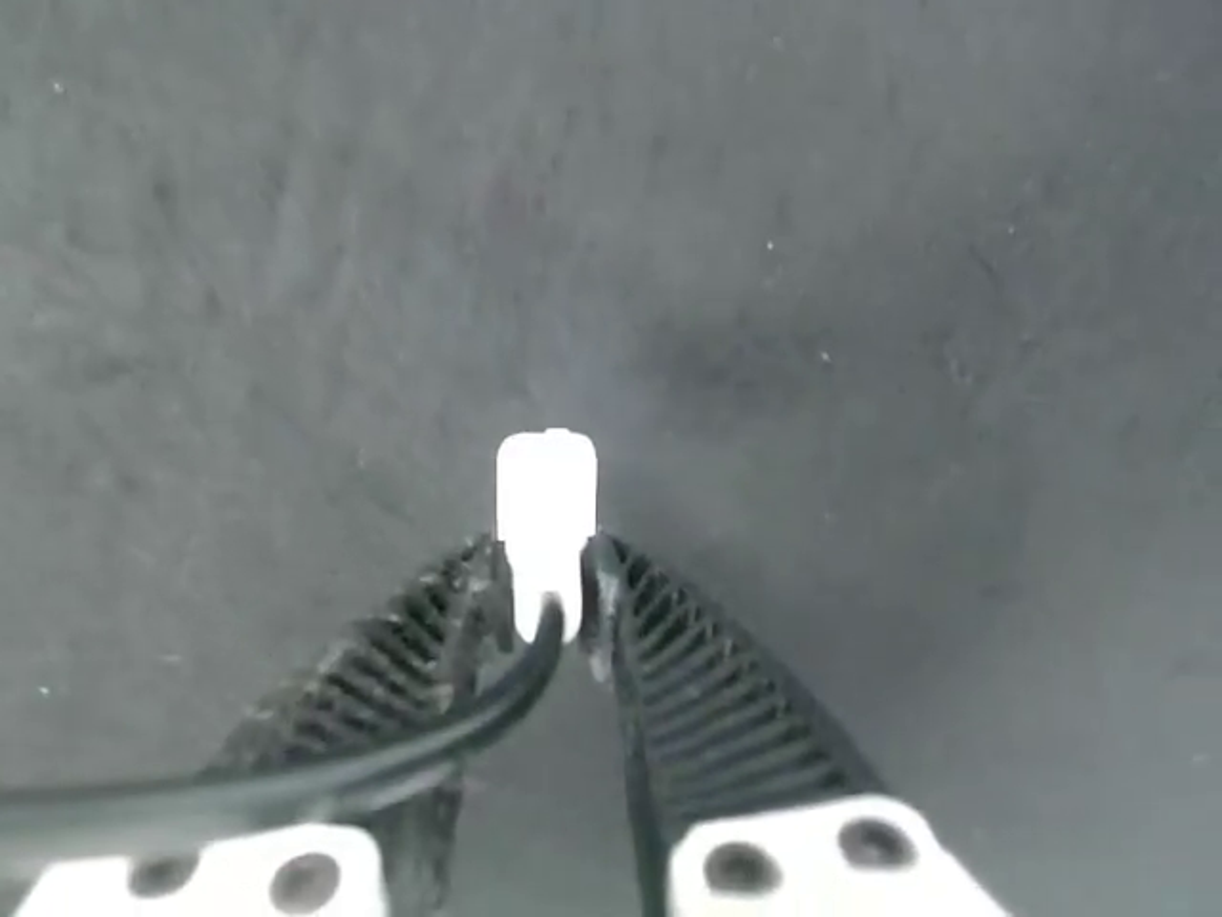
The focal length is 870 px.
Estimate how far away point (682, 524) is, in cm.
18.4
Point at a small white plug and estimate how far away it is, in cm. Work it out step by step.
Location: (547, 499)
Edge pixels: (497, 534), (592, 536)
Span in the image = √((592 − 497)² + (536 − 534)²) = 95 px
Physical span ≈ 1.5 cm
Distance = focal length × physical span / span in the image = 870 × 1.5 / 95 = 13.7 cm
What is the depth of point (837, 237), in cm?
16.3
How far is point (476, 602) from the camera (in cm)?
11.5
